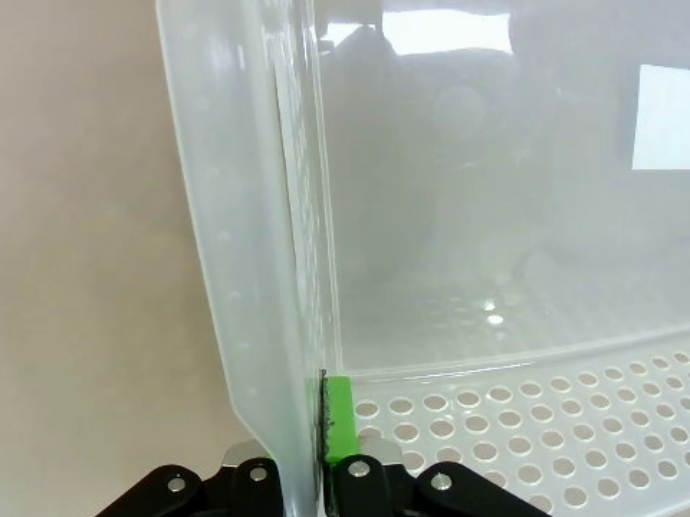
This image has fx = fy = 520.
[INFO] deeper object, the spot at pixel <299, 493> vs the spot at pixel <587, 256>: the spot at pixel <587, 256>
[INFO] the spot at pixel <173, 411> camera distance: 0.202 meters
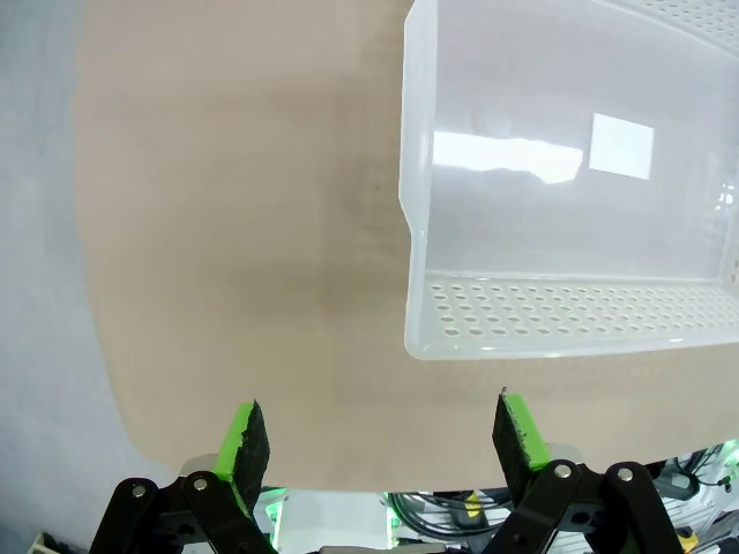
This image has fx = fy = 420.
[INFO] deeper object, the spot at pixel <693, 106> vs the spot at pixel <206, 502>: the spot at pixel <693, 106>
[INFO] the spot at pixel <574, 404> camera distance: 0.291 meters
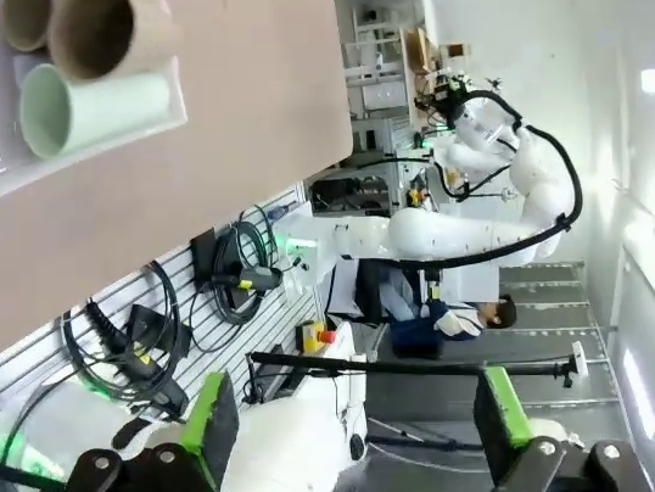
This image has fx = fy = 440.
[INFO] deeper object, the spot at pixel <520, 449> vs the spot at pixel <107, 391>: the spot at pixel <107, 391>
[INFO] the spot at pixel <565, 490> camera distance: 0.085 meters
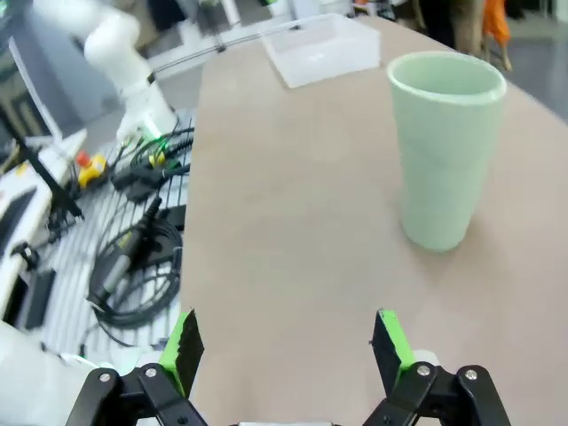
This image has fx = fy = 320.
[INFO] deeper object, the spot at pixel <540, 344> vs the spot at pixel <192, 58>: the spot at pixel <192, 58>
[INFO] the spot at pixel <309, 303> camera distance: 0.279 meters
